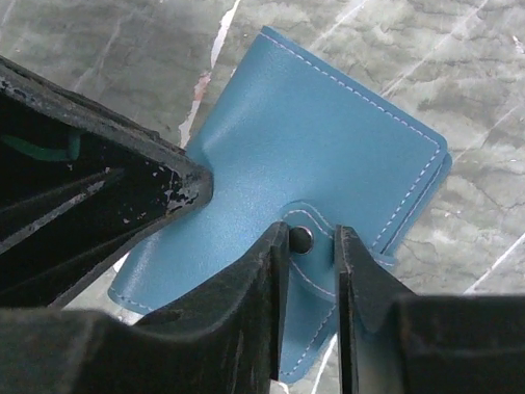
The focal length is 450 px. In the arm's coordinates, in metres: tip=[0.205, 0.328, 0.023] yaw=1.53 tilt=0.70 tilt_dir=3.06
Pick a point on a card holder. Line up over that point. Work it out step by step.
Card holder: at (323, 160)
Going straight down, the gripper lands at: (313, 237)
Gap right in the image ≈ 0.004 m
Gap up in the image ≈ 0.026 m
Image right, in the arm's axes = (cos(yaw), sin(yaw)) = (cos(1.53), sin(1.53)) = (0.041, 0.999)
Image up, in the arm's axes = (-sin(yaw), cos(yaw)) = (-0.999, 0.041)
Move = gap right × image right + gap up × image up = 0.004 × (0.041, 0.999) + 0.026 × (-0.999, 0.041) = (-0.026, 0.005) m
Target = tip + move = (0.205, 0.328) + (-0.026, 0.005) = (0.179, 0.333) m
Length of the move = √((-0.026)² + 0.005²) = 0.026 m
Lined up to begin with (within 0.02 m)? 0.026 ≥ 0.02, so no
